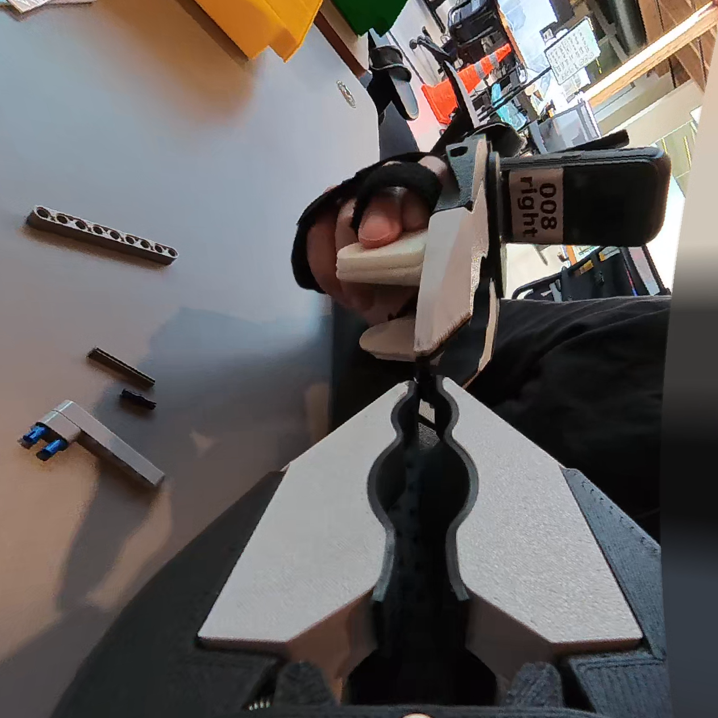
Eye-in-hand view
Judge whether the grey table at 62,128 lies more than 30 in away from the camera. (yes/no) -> no
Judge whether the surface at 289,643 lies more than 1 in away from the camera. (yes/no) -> yes
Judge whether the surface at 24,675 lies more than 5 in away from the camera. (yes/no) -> yes
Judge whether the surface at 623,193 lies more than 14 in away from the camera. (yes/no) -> no
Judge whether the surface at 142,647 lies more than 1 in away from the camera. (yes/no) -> yes
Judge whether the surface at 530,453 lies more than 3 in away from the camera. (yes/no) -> yes
